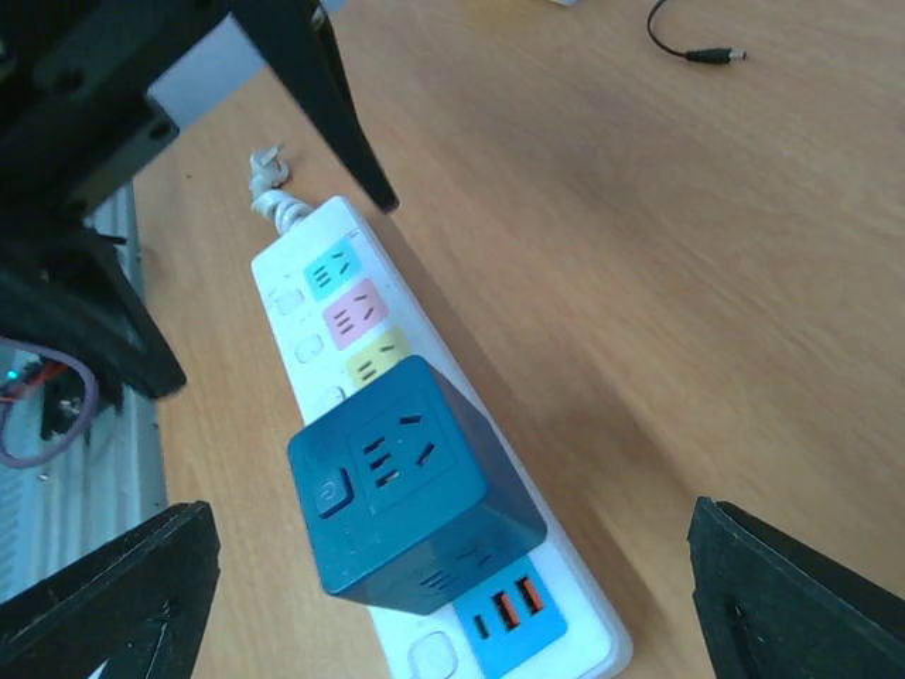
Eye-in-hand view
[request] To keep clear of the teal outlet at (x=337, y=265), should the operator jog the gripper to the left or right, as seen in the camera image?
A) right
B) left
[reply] A
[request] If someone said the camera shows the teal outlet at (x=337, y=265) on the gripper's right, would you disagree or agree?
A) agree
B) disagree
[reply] B
